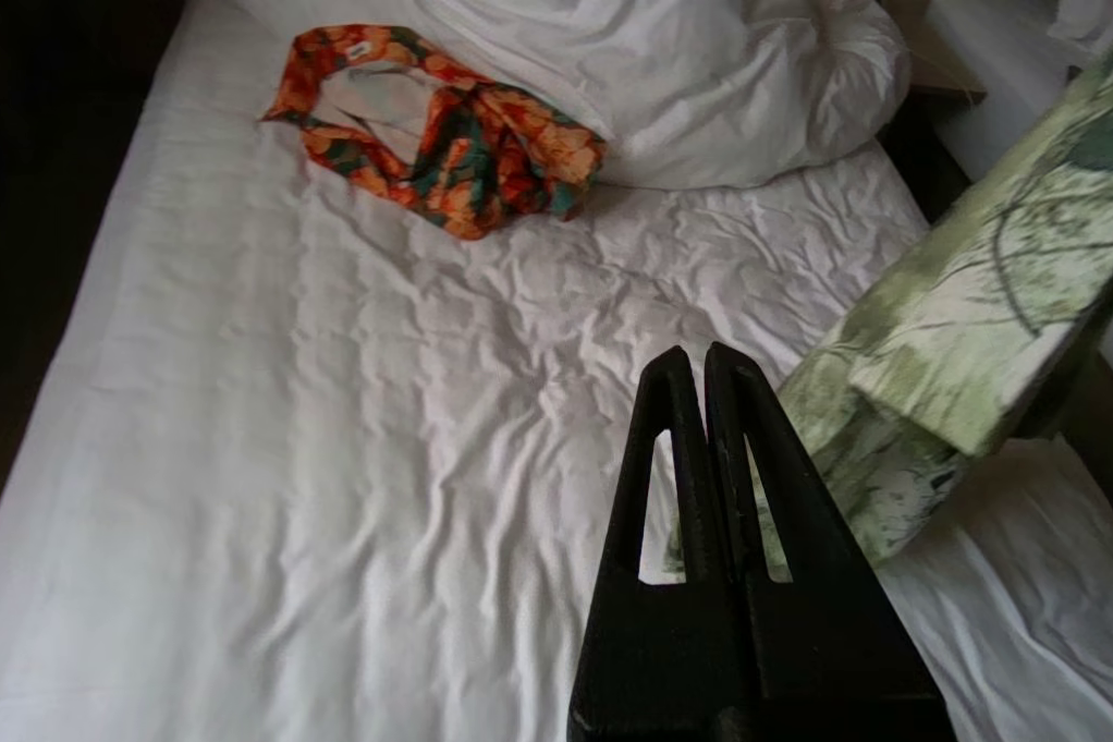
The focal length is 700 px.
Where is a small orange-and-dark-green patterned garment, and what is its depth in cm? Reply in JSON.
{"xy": [433, 124], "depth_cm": 85.9}
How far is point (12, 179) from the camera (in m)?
1.46
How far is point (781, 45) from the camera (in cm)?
101.0
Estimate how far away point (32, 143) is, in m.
1.50
